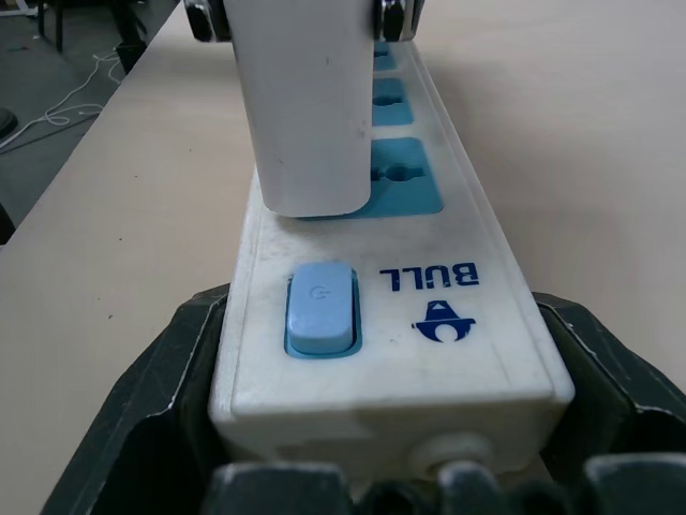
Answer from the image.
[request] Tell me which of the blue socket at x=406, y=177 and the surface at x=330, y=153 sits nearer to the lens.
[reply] The surface at x=330, y=153 is closest.
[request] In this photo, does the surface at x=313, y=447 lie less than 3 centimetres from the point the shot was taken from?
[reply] no
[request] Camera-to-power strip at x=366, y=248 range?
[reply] About 8.1 centimetres.
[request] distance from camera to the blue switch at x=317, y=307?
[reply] It's roughly 6.8 centimetres from the lens.
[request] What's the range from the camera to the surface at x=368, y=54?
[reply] Its depth is about 7.1 centimetres.
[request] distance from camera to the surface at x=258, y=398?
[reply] Its depth is about 6.1 centimetres.
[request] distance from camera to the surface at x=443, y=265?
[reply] That's 7.7 centimetres.
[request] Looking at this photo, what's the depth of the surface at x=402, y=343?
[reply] That's 6.7 centimetres.
